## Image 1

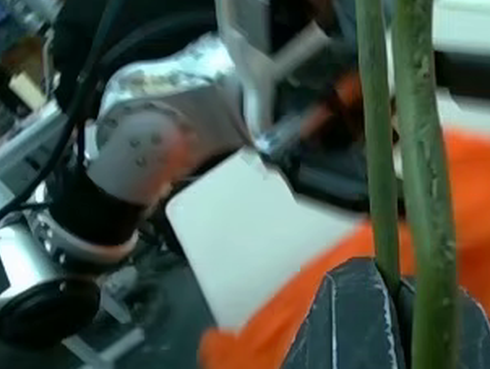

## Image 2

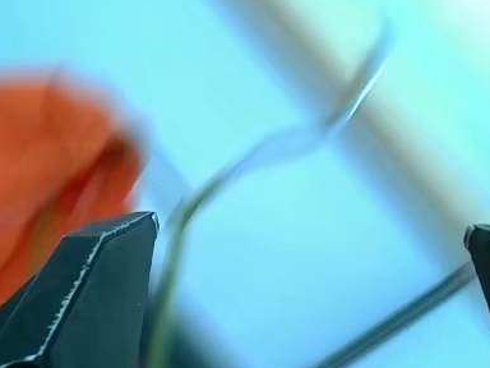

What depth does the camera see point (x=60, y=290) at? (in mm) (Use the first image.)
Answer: 409
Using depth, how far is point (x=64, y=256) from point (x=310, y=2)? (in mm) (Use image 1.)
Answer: 235
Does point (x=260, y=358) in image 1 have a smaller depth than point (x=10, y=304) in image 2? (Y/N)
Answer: N
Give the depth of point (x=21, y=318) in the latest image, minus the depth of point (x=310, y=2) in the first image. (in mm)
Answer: -194
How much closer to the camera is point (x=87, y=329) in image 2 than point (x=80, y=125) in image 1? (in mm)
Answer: 306
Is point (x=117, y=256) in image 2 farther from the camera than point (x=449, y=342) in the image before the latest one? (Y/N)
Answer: Y
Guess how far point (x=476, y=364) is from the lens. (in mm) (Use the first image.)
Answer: 63
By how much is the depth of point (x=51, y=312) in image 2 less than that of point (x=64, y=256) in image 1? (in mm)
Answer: 345
